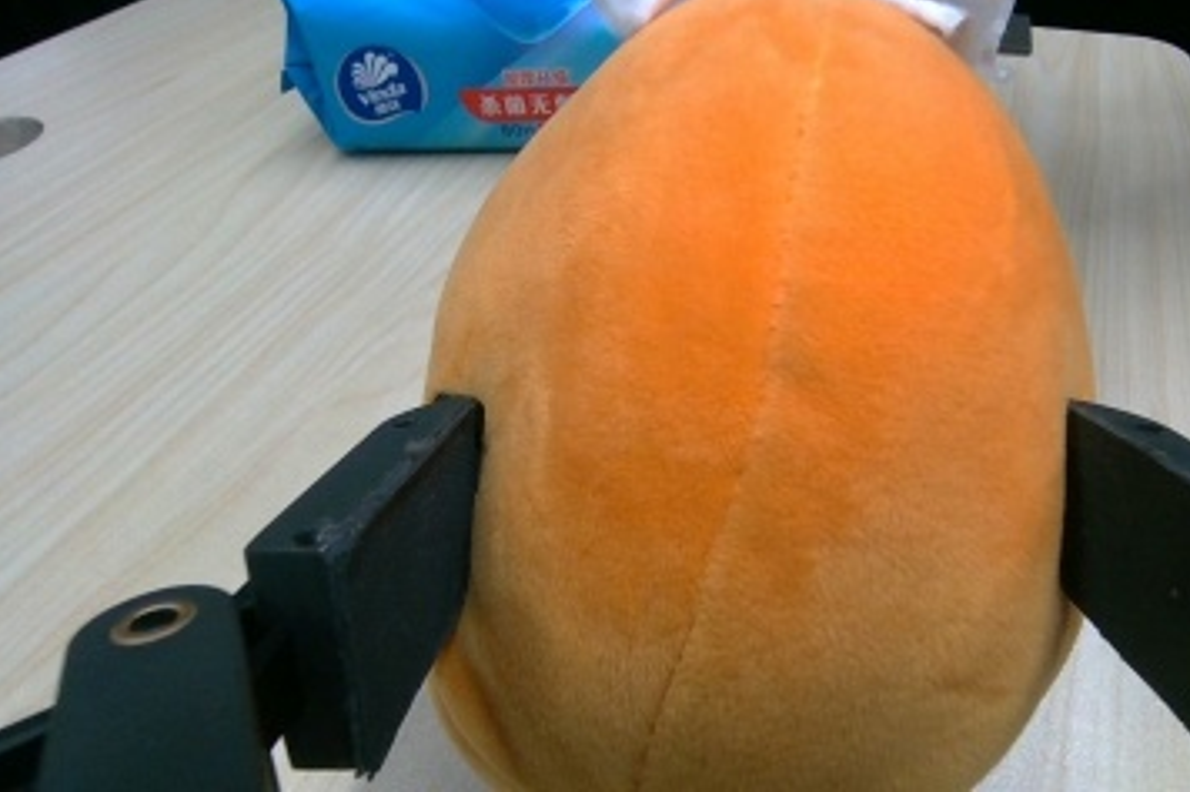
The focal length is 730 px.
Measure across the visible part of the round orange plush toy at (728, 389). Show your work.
True size ~ 8.5 cm
Endpoints: (432, 389), (1088, 389)
Apparent size = 1088 - 432 = 656 px
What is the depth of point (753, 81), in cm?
8.1
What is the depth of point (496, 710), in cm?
8.2
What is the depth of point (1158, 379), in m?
0.204
